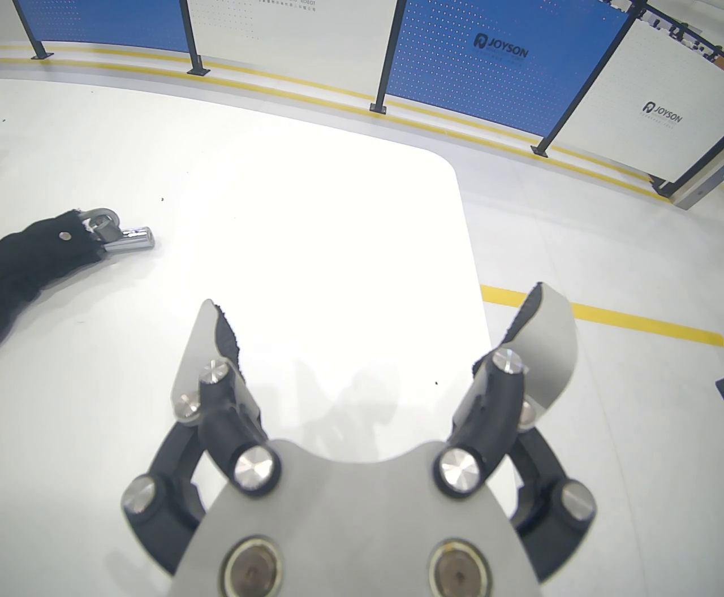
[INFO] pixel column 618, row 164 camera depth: 2.431 meters
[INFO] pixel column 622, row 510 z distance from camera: 0.853 meters
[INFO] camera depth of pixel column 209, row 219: 0.275 meters
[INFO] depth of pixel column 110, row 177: 0.282 meters
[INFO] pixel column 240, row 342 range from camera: 0.214 meters
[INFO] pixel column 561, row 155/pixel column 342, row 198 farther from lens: pixel column 561, row 155
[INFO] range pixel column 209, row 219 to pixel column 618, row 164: 3.586 meters
